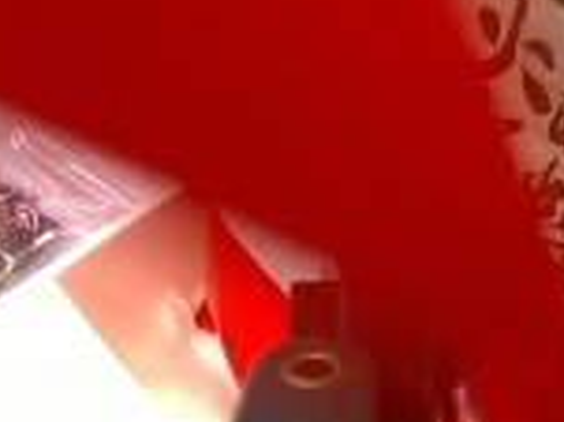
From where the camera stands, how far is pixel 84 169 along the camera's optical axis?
0.890 feet

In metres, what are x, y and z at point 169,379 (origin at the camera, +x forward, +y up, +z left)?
(0.232, -0.047, 0.031)

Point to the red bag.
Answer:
(181, 13)

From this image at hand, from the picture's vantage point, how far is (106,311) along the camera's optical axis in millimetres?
217

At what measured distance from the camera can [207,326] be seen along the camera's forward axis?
0.237 metres

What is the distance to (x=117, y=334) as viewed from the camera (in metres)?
0.225

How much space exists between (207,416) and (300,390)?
0.159 metres

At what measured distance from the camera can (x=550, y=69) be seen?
5.75 inches

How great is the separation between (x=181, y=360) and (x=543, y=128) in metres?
0.127

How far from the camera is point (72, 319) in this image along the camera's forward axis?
24.2cm

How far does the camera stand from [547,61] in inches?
5.73

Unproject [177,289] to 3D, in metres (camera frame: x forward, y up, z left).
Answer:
(0.229, -0.022, 0.028)

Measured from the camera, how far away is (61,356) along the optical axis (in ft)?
0.771
